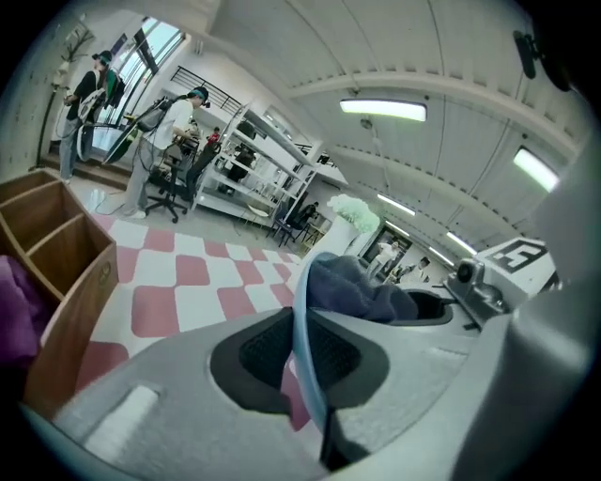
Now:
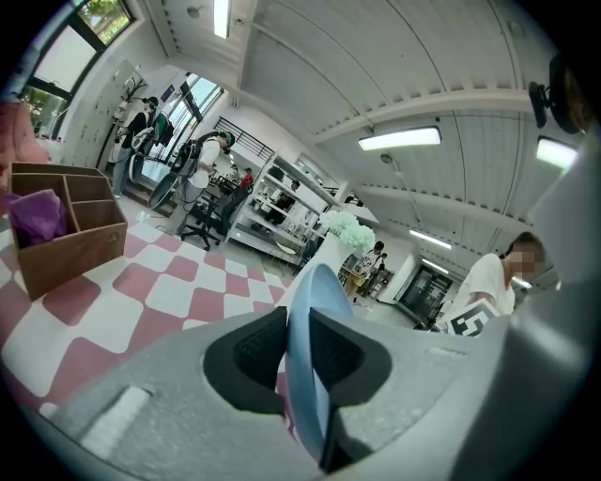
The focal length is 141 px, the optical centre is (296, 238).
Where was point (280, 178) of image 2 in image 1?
[249, 135]
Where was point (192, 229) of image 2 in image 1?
[156, 200]
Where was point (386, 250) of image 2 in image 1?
hidden
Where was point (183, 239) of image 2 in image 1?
[148, 213]
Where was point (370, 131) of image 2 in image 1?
[354, 93]
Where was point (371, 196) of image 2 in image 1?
[343, 158]
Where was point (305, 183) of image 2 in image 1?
[276, 140]
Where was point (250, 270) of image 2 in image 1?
[251, 250]
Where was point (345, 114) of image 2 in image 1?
[329, 71]
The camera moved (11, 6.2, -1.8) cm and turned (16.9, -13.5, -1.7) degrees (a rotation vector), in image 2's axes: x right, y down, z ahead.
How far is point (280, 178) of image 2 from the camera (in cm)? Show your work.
Match in image 1: (249, 135)
Lens distortion: too large to triangulate
Estimated depth ≈ 255.5 cm
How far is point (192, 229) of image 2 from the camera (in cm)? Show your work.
Match in image 1: (156, 200)
Lens distortion: too large to triangulate
Estimated depth ≈ 178.4 cm
